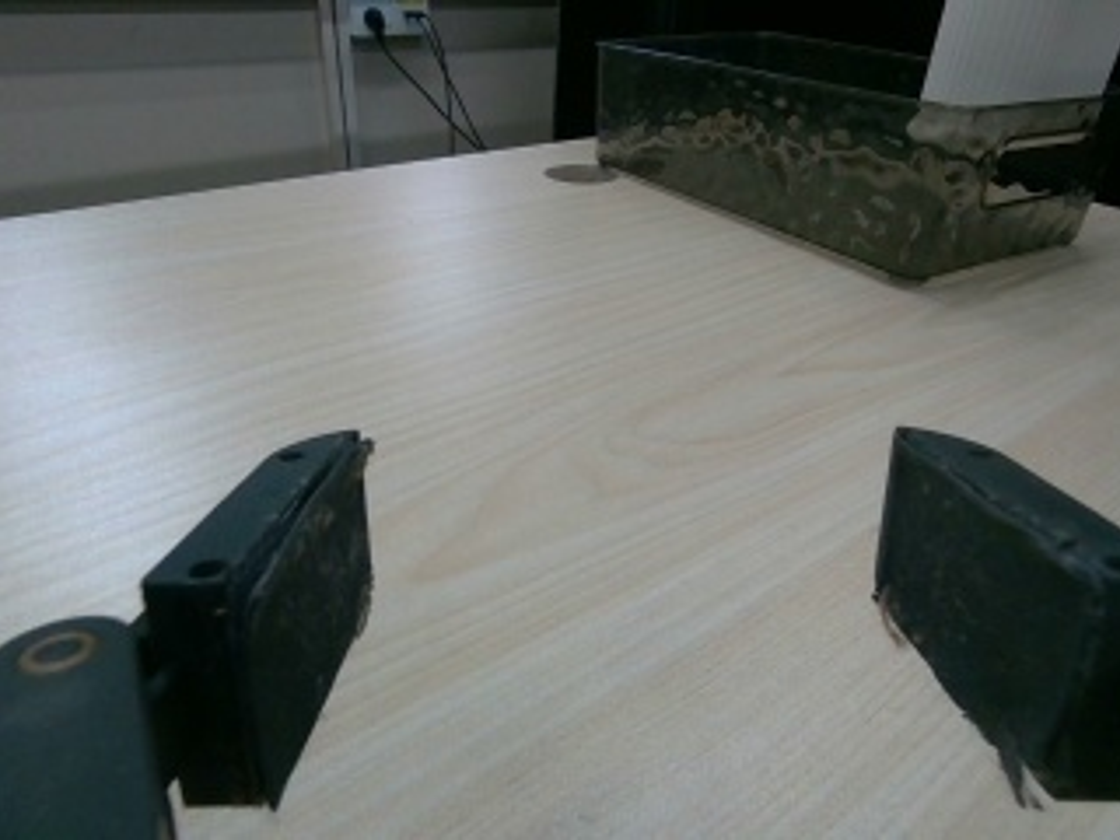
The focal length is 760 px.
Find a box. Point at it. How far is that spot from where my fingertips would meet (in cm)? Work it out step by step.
Where the fingertips would meet: at (636, 463), depth ≈ 11.2 cm
Box: at (782, 127), depth ≈ 38.0 cm
Forward = object depth − fingertip depth = 38.0 − 11.2 = 26.8 cm
Right of the fingertips ≈ 9.9 cm
Down from the fingertips ≈ -15.3 cm
Straight-line distance = √(forward² + right² + down²) = √(26.8² + 9.9² + (-15.3)²) = 32.4 cm
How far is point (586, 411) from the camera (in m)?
0.253
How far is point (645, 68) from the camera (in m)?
0.445
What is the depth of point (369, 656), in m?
0.162
